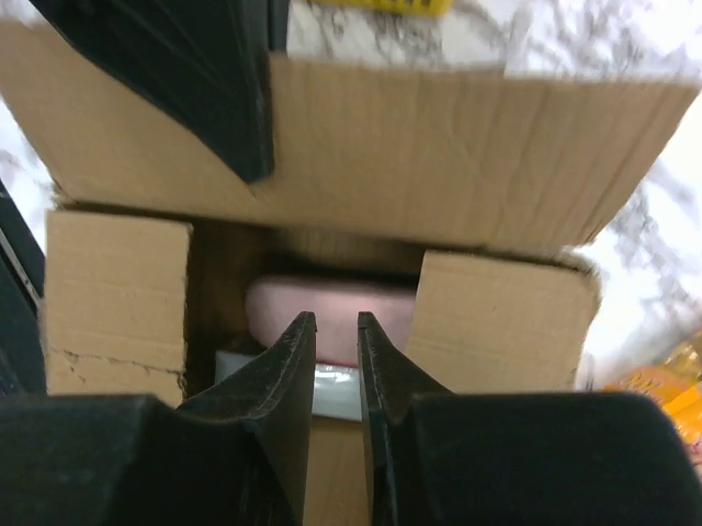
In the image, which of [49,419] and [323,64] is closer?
[49,419]

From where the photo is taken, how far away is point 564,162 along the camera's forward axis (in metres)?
0.15

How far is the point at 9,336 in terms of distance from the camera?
0.41 metres

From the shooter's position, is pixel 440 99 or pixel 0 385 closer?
pixel 440 99

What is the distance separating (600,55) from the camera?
15.00 inches

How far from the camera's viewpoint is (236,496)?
0.06 metres

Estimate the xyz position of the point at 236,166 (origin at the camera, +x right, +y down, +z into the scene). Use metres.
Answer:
(-0.044, -0.038, 0.162)

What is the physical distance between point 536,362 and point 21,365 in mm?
456

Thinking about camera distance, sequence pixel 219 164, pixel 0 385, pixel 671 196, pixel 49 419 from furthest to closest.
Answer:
pixel 0 385 → pixel 671 196 → pixel 219 164 → pixel 49 419

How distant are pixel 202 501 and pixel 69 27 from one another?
138 millimetres

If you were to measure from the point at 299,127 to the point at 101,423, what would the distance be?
13.5 cm

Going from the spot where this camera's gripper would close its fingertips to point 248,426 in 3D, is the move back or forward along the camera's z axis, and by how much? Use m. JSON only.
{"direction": "back", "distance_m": 0.090}

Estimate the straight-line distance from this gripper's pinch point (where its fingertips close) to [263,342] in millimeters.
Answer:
143

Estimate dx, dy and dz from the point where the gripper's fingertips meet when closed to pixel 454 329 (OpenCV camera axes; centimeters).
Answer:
(5.3, 1.0, 5.0)

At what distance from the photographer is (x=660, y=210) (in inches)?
14.55

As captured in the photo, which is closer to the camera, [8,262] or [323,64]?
[323,64]

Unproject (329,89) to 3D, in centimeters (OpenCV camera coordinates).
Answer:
(-0.8, -5.9, 14.3)

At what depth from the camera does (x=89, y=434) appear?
3.4 cm

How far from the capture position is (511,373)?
20.0 centimetres

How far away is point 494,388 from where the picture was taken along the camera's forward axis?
20.3 cm

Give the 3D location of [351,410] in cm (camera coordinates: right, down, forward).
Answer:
(-0.2, 10.4, 30.8)

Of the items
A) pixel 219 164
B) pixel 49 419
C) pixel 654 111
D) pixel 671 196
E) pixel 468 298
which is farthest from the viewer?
pixel 671 196

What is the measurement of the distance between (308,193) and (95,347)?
13.0 cm

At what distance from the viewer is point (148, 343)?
0.20 metres

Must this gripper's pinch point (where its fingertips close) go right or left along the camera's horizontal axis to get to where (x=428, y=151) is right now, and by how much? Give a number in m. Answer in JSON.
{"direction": "right", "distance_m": 0.034}

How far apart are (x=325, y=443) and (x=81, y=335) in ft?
0.54
